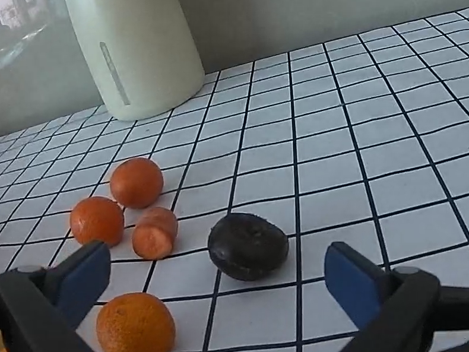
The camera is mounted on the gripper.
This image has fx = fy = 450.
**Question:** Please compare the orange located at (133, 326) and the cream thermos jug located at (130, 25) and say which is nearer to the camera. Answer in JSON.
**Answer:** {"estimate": "orange"}

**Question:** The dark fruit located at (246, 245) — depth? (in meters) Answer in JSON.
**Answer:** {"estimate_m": 0.228}

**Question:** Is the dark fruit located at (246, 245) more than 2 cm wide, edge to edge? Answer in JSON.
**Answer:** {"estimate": true}

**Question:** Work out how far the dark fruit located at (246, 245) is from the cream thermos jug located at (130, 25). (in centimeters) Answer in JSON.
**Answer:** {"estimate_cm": 33.1}

